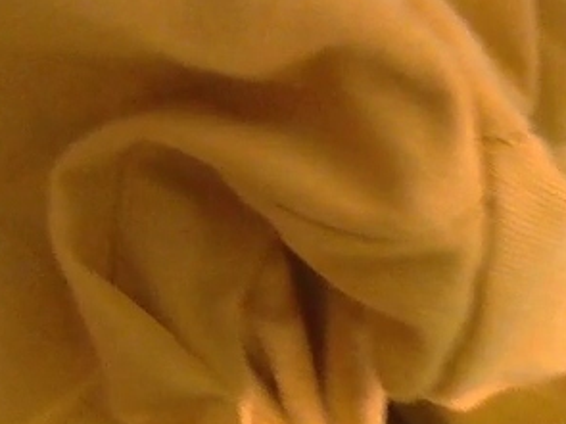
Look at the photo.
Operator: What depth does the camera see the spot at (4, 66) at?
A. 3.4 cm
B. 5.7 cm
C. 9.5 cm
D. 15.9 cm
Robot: C.
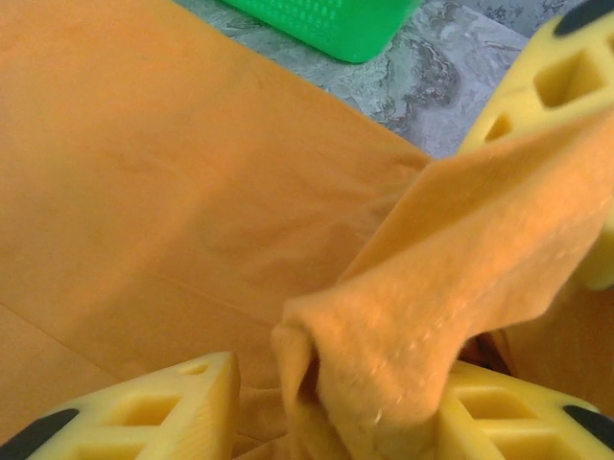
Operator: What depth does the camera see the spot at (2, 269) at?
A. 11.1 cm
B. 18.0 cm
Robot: B.
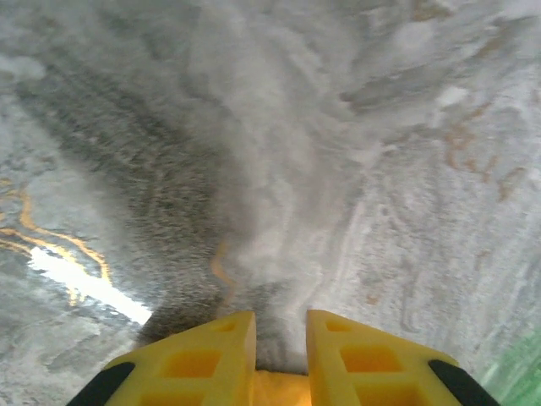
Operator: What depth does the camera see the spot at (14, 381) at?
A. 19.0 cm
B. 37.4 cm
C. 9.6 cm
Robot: C.
